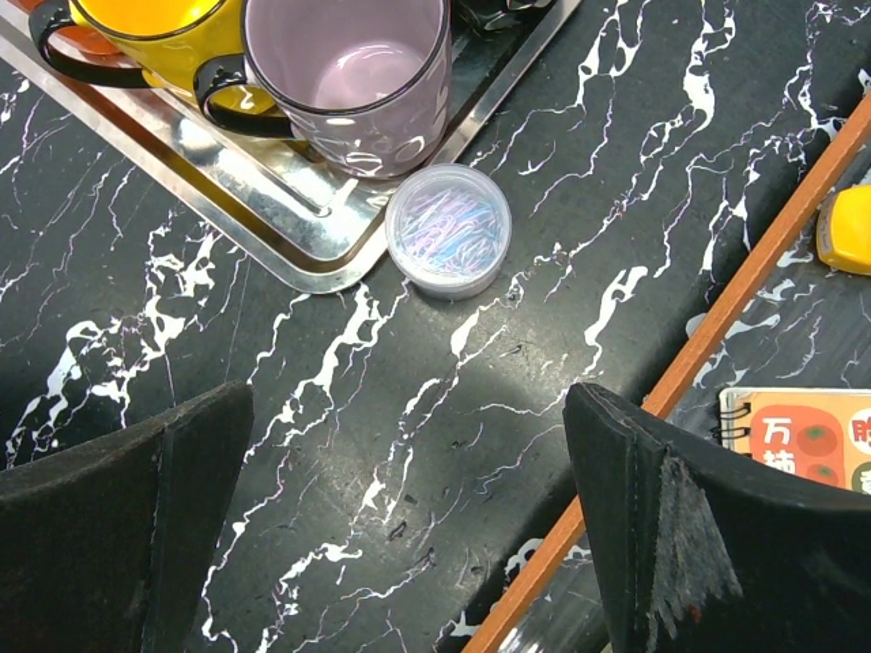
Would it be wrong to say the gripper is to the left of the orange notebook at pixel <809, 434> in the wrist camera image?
No.
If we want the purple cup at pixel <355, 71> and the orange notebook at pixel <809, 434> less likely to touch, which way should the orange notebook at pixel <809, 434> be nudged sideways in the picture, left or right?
Right.
